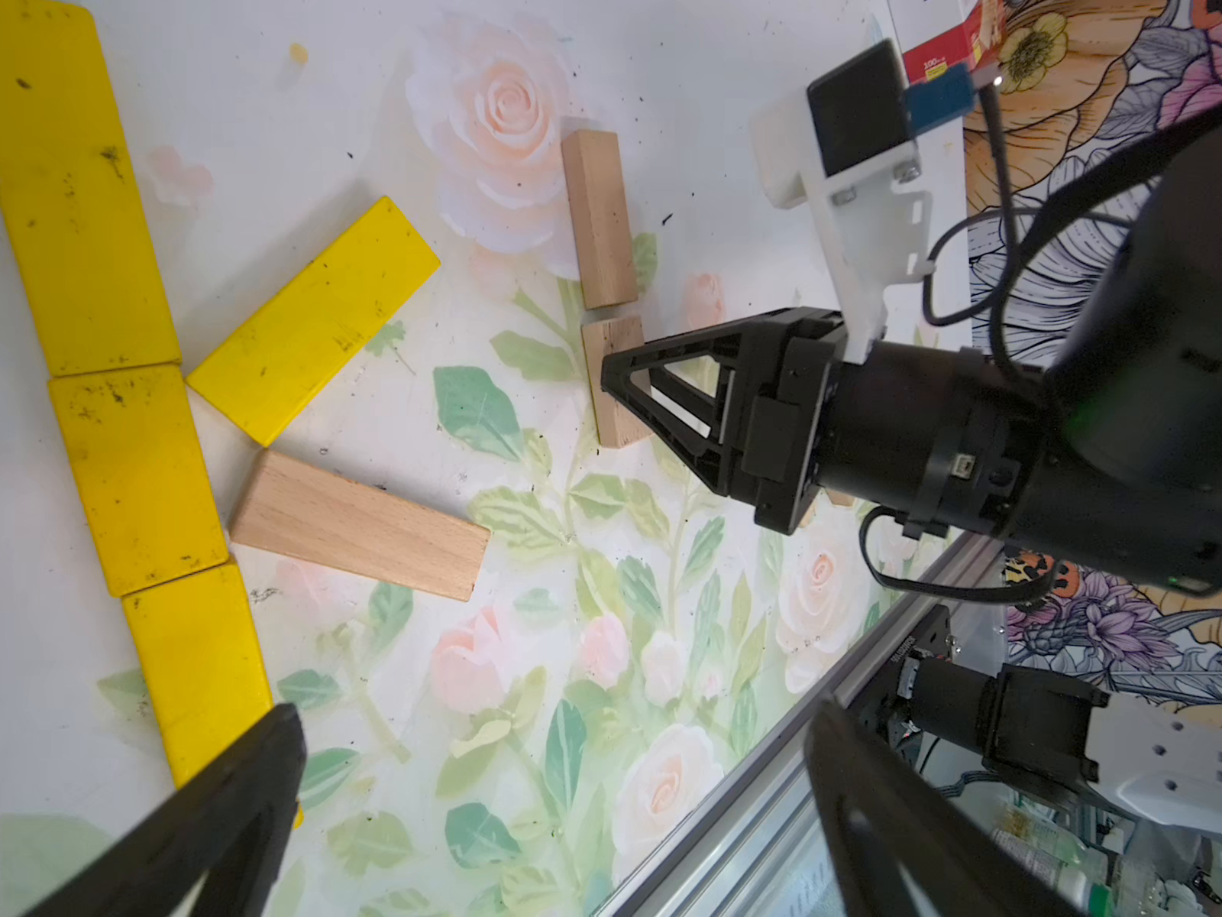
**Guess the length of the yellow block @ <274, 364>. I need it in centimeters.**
approx. 8.8 cm

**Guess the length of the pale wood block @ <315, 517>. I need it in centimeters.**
approx. 8.9 cm

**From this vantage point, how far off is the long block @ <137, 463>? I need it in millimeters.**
approx. 148 mm

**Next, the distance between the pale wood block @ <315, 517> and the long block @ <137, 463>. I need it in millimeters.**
approx. 51 mm

